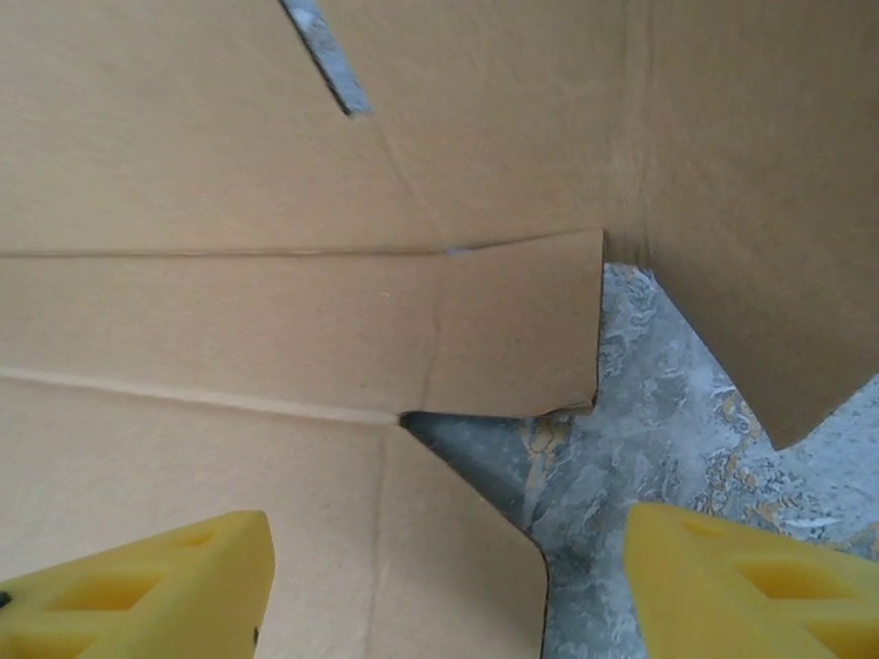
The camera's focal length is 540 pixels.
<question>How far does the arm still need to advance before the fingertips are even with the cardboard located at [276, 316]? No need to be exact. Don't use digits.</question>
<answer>nine centimetres</answer>
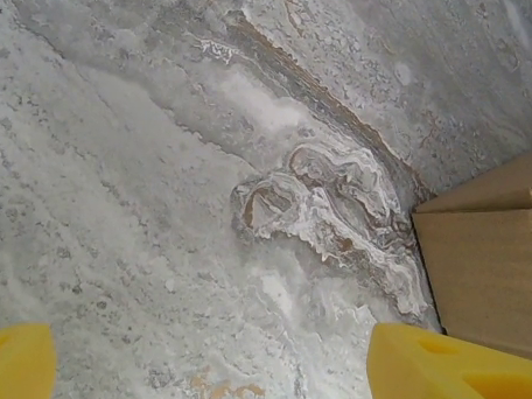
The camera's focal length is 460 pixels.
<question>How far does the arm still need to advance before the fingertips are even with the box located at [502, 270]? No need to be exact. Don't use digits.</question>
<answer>six centimetres</answer>
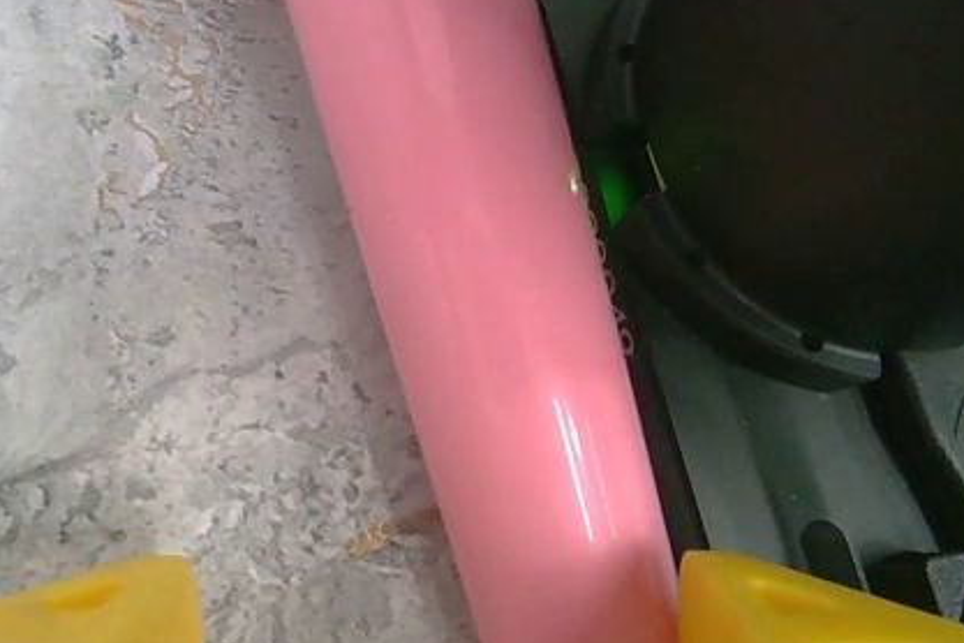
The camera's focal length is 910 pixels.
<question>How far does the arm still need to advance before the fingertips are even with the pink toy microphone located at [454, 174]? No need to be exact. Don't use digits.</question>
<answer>two centimetres</answer>
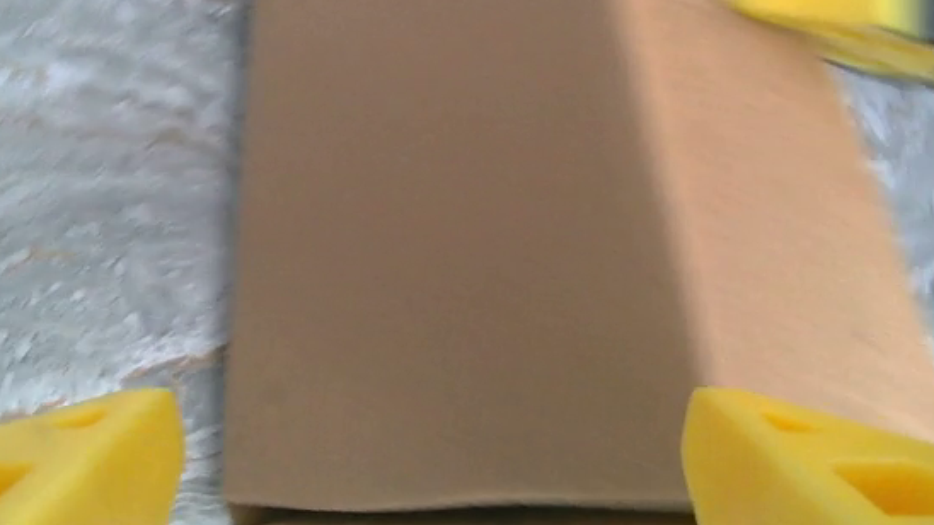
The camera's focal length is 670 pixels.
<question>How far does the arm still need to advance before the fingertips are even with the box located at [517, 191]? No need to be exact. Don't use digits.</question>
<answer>seven centimetres</answer>
